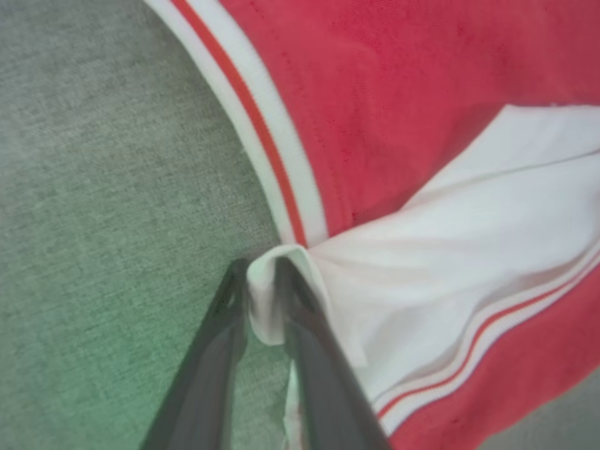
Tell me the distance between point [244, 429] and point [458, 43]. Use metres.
About 0.150 m.
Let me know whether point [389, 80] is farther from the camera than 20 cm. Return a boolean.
false
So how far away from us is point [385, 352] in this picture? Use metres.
About 0.104 m from the camera.
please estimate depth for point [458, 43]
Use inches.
It's about 4.0 in away.
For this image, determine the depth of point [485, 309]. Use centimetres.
The camera is 11.3 cm from point [485, 309].
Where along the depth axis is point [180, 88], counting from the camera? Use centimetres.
9.0 cm.
